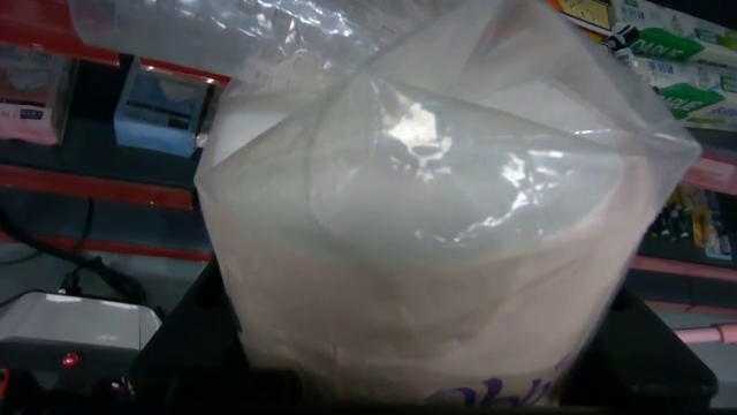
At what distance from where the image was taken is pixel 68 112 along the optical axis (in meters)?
0.607

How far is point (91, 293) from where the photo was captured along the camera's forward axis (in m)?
0.900

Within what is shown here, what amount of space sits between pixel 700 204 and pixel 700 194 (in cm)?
3.0

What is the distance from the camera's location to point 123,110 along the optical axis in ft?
1.958

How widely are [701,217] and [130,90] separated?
1.213 m

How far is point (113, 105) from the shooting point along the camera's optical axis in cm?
63.1

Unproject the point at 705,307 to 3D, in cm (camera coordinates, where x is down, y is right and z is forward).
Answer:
(33.0, 108.3, 121.0)

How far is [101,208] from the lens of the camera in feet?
3.027

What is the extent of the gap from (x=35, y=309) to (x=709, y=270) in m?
1.483

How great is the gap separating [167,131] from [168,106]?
4.4 cm

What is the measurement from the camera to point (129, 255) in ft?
3.148

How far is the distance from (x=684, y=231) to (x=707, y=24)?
0.639m

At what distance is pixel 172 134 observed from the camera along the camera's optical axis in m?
0.614

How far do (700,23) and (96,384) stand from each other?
3.645ft

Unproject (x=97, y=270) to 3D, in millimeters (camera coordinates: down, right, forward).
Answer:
(161, -663, 917)

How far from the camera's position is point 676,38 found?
14.55 inches

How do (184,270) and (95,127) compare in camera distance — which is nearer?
(95,127)

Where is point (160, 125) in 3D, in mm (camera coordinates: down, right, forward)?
(-129, -336, 609)

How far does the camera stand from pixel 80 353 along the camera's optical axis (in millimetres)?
773

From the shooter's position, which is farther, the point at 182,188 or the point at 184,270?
the point at 184,270

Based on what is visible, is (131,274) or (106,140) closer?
(106,140)
